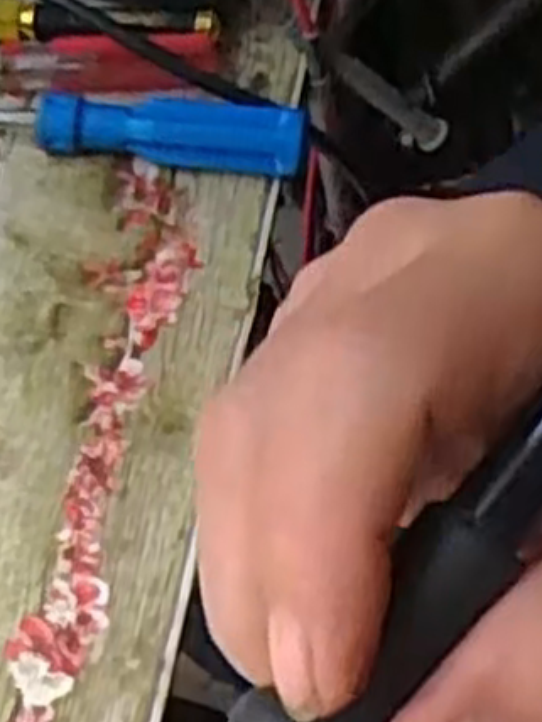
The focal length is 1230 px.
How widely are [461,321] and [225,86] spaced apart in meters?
0.260

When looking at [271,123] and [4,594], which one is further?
[271,123]

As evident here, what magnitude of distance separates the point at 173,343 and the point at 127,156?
0.078m

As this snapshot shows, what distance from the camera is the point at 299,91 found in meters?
0.461

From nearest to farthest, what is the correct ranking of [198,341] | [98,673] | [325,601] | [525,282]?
[325,601], [525,282], [98,673], [198,341]

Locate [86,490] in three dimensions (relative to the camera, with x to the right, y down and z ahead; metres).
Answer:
(-0.051, 0.035, 0.339)

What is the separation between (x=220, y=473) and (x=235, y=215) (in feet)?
0.714

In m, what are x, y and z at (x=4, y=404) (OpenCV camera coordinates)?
(-0.077, 0.013, 0.352)

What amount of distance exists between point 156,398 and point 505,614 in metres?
0.188

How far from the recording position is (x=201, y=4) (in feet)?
1.478

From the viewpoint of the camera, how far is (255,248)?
1.300ft

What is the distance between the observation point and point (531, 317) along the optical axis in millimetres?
192

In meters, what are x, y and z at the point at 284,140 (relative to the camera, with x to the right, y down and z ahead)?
(0.005, -0.073, 0.405)

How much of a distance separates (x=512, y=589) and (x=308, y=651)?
33 millimetres

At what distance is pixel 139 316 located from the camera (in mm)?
379

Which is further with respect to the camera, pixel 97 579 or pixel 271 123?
pixel 271 123

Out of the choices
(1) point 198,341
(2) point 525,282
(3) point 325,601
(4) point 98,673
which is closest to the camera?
(3) point 325,601

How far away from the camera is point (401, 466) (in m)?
0.174

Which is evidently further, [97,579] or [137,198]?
[137,198]

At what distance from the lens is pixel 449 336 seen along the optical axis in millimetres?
184

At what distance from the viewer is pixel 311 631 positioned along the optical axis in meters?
0.175

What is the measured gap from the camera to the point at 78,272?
38.6 centimetres

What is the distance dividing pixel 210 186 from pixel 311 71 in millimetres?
75
